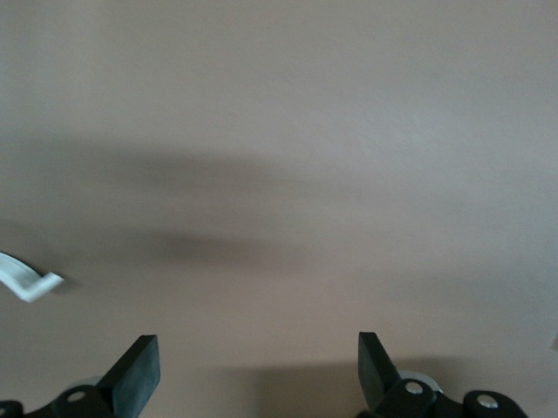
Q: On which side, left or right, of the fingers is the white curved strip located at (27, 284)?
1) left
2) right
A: 1
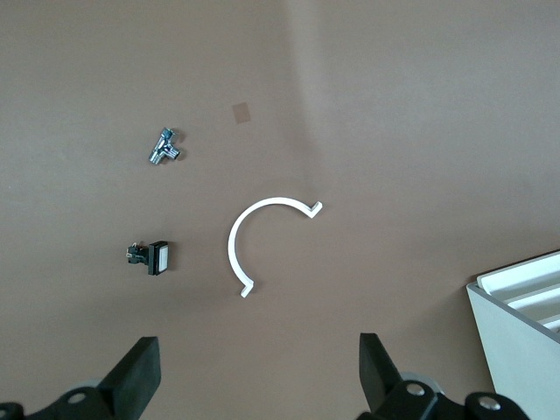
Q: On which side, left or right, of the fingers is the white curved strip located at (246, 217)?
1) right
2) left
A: 2
